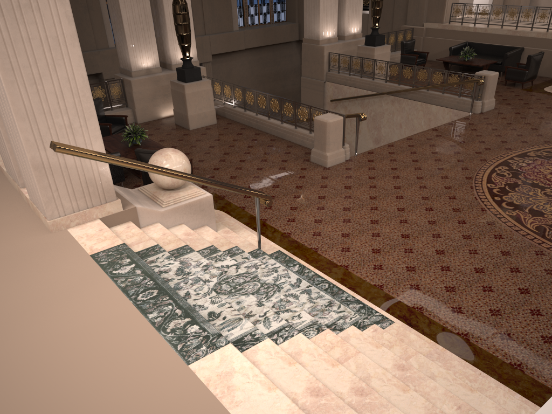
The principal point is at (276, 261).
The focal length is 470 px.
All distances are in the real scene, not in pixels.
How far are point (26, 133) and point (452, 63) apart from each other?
1391 centimetres

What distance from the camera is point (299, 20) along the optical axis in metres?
20.8

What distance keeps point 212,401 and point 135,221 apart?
2.91m

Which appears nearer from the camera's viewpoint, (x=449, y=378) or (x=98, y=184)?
(x=449, y=378)

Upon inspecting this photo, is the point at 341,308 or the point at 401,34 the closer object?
the point at 341,308

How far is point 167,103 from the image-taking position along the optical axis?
11.4 m

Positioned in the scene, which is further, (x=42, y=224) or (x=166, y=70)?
(x=166, y=70)

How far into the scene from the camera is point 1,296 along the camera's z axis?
380 centimetres

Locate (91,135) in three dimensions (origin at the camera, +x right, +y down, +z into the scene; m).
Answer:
(-1.76, -1.21, 4.54)

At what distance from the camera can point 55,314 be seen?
358 cm

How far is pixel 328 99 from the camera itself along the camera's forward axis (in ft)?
46.9

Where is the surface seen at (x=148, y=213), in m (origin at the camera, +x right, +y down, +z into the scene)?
(-1.41, -0.53, 5.24)

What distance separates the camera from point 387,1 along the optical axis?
56.1 ft

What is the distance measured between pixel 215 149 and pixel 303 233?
12.7 ft

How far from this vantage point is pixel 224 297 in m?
4.11

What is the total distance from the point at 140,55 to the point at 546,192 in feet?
29.0

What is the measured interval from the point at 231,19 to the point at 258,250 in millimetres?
16546

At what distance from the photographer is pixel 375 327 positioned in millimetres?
4322

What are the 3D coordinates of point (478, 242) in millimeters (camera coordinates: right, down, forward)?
(2593, -239, 6067)

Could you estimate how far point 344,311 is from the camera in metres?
4.53

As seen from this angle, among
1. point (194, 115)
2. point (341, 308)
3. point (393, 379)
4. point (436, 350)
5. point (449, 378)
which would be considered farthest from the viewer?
point (194, 115)

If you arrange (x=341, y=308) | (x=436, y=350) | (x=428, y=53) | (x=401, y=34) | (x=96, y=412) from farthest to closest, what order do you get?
(x=401, y=34)
(x=428, y=53)
(x=341, y=308)
(x=436, y=350)
(x=96, y=412)

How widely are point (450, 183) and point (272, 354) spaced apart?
5.49 metres
